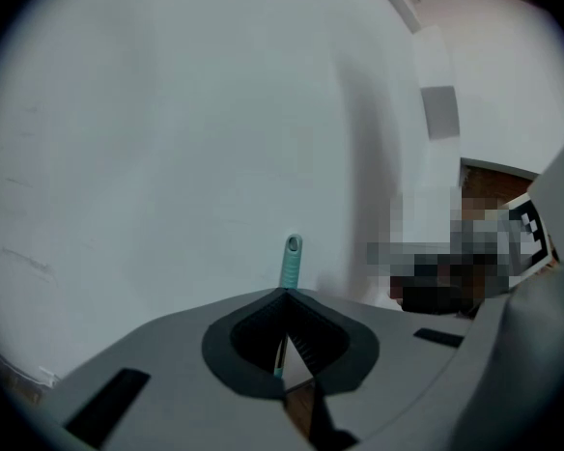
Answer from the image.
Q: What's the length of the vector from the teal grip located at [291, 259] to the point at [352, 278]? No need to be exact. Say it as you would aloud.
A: Twenty-three centimetres.
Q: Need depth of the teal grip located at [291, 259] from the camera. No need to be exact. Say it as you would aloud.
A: Twenty-two centimetres.
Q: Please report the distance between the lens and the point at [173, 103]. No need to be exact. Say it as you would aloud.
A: Ten centimetres.
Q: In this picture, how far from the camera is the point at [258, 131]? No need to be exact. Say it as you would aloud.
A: Fifteen centimetres.
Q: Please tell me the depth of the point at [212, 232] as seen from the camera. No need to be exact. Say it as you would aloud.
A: Sixteen centimetres.
